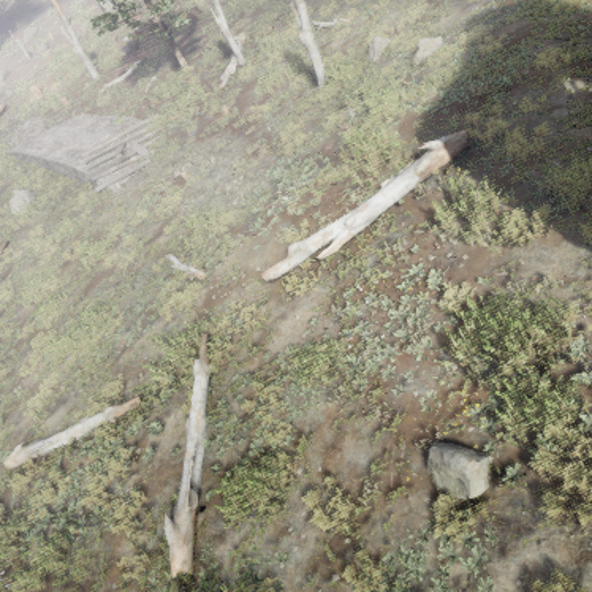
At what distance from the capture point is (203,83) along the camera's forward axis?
24.7m

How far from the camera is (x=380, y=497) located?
7.80 metres

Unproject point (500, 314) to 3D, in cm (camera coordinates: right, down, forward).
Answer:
(349, 32, 827)

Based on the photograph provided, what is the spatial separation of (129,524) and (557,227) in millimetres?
9790

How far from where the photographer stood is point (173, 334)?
12.7 meters

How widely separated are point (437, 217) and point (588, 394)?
4974 mm

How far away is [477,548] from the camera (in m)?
6.66

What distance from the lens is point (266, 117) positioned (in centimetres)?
1923

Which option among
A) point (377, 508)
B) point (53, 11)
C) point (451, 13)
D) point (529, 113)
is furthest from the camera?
point (53, 11)

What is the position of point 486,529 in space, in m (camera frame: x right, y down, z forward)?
(2.69, 3.29, 6.74)

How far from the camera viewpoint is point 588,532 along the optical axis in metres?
5.98

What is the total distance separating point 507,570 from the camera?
20.6 ft

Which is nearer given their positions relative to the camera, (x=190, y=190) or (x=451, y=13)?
(x=451, y=13)

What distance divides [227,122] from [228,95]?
2.03 meters

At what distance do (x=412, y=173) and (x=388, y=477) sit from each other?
6.61 metres

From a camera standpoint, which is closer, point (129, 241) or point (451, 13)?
point (451, 13)

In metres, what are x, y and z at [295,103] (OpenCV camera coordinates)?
(0.06, -6.97, 18.89)

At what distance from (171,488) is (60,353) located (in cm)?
733

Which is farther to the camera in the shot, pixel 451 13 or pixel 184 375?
pixel 451 13

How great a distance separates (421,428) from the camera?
321 inches

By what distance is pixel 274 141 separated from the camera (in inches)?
681

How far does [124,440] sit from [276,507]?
14.6 feet

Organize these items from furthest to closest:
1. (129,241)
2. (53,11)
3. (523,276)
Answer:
(53,11) > (129,241) > (523,276)
